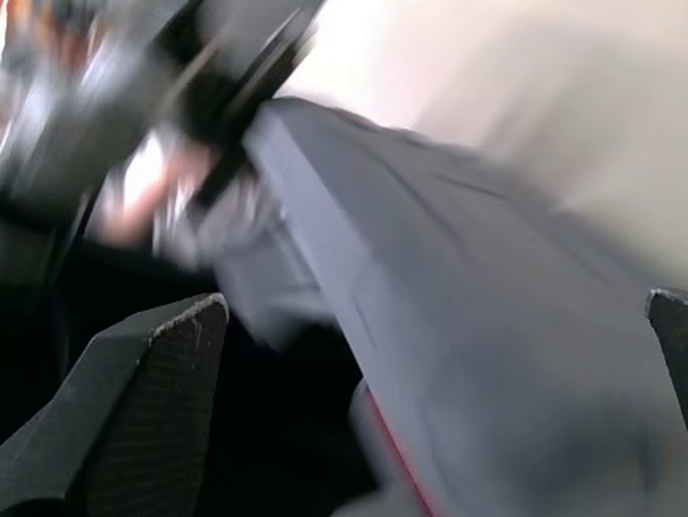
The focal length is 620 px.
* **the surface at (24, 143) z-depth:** 33 centimetres
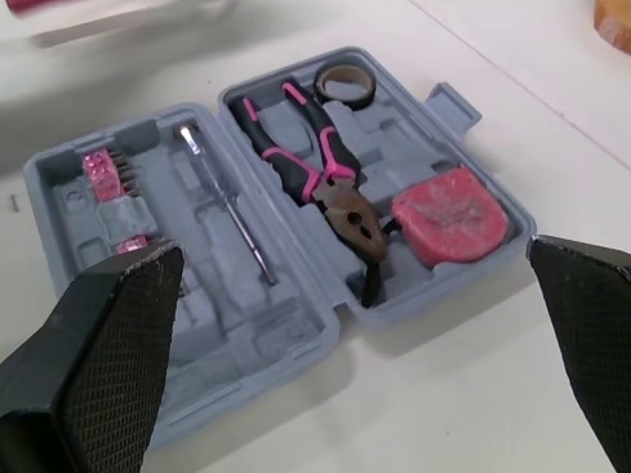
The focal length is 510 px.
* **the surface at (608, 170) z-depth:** 32 centimetres
